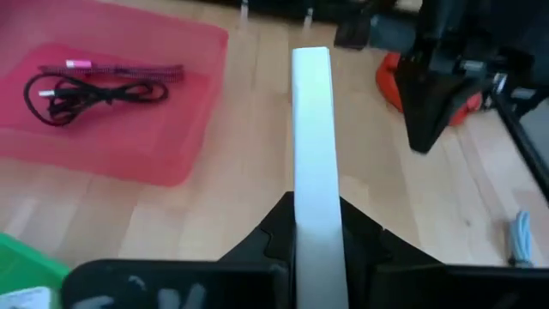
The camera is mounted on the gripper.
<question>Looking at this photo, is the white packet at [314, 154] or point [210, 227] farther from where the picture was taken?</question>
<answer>point [210, 227]</answer>
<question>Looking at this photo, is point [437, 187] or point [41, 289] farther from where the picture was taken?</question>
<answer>point [437, 187]</answer>
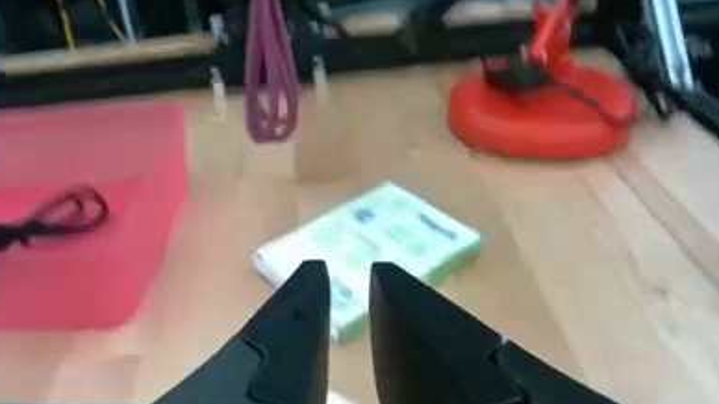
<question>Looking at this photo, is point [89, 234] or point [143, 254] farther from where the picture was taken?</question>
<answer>point [89, 234]</answer>
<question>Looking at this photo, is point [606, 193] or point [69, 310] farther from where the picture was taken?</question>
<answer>point [606, 193]</answer>
